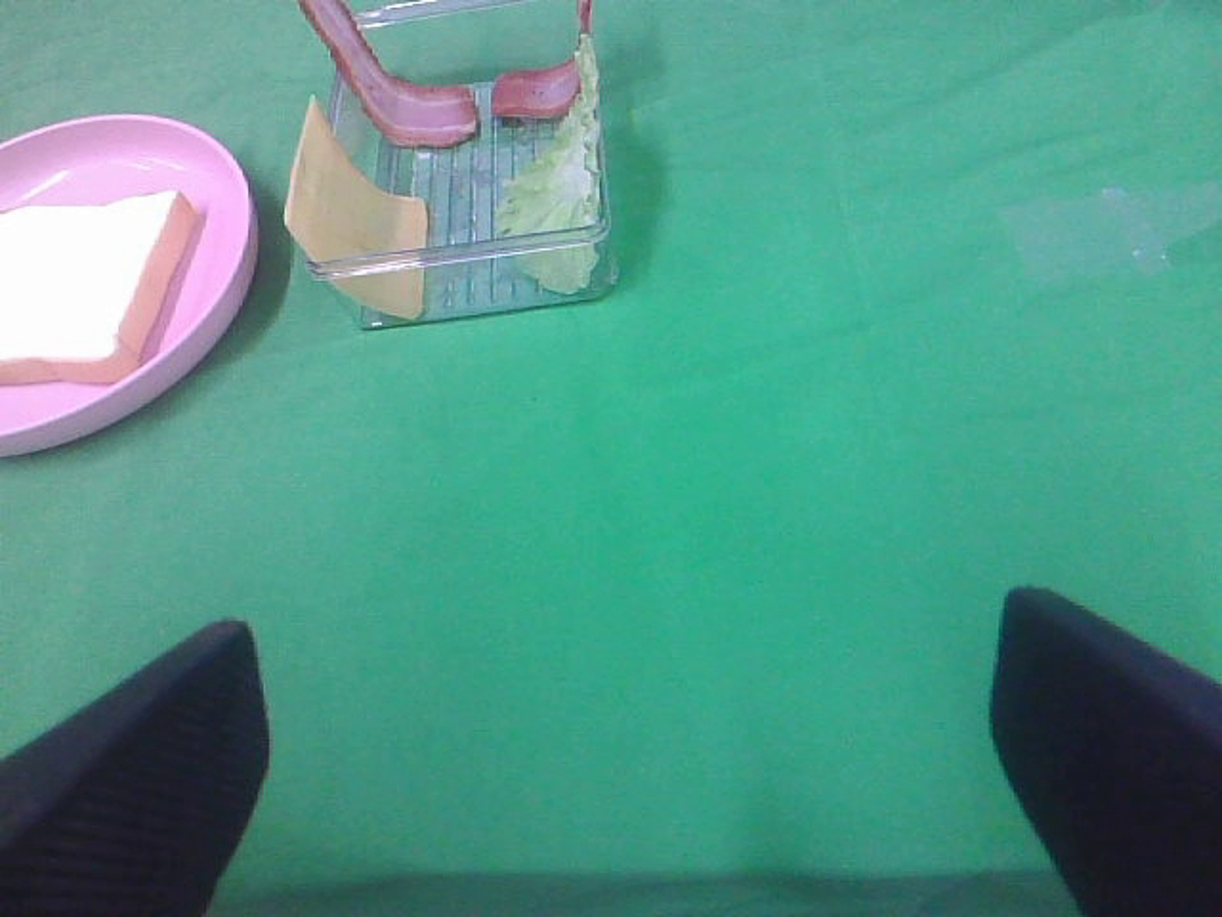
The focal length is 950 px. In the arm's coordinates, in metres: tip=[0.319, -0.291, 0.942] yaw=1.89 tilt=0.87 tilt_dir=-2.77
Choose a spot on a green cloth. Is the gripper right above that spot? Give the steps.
Green cloth: pixel (621, 583)
Going straight down, the gripper lands at: (637, 844)
Offset right in the picture ≈ -0.005 m
Offset up in the picture ≈ 0.089 m
Picture right, in the arm's axes = (cos(yaw), sin(yaw)) = (cos(1.89), sin(1.89)) = (-0.314, 0.949)
Picture up, in the arm's axes = (-sin(yaw), cos(yaw)) = (-0.949, -0.314)
Move = offset right · picture right + offset up · picture up = -0.005 · (-0.314, 0.949) + 0.089 · (-0.949, -0.314) = (-0.083, -0.033) m
Goal = tip + move = (0.319, -0.291) + (-0.083, -0.033) = (0.236, -0.324) m
Distance to move = √((-0.083)² + (-0.033)²) = 0.089 m
Lined up (within 0.02 m)? 0.089 ≥ 0.02, so no
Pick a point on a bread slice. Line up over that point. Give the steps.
Bread slice: pixel (86, 272)
Going straight down, the gripper lands at: (637, 844)
Offset right in the picture ≈ -0.254 m
Offset up in the picture ≈ 0.250 m
Picture right, in the arm's axes = (cos(yaw), sin(yaw)) = (cos(1.89), sin(1.89)) = (-0.314, 0.949)
Picture up, in the arm's axes = (-sin(yaw), cos(yaw)) = (-0.949, -0.314)
Move = offset right · picture right + offset up · picture up = -0.254 · (-0.314, 0.949) + 0.250 · (-0.949, -0.314) = (-0.157, -0.320) m
Goal = tip + move = (0.319, -0.291) + (-0.157, -0.320) = (0.162, -0.611) m
Distance to move = √((-0.157)² + (-0.320)²) = 0.356 m
Lined up already (within 0.02 m)? 0.356 ≥ 0.02, so no
